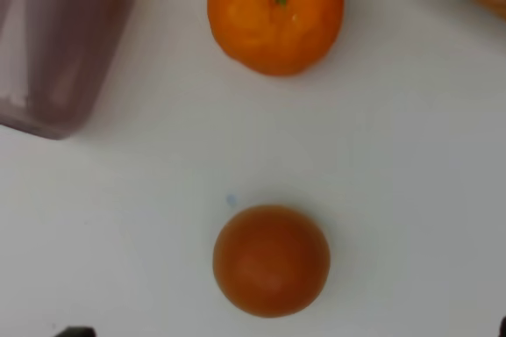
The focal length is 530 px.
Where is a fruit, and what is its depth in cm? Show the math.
Location: (270, 260)
Edges: (213, 261), (329, 261)
Apparent size = 329 − 213 = 116 px
True size ≈ 6.5 cm
Distance from the camera = focal length × true size ÷ apparent size = 530 × 6.5 ÷ 116 = 29.7 cm
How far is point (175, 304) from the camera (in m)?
0.325
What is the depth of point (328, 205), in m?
0.327
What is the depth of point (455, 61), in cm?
32.6
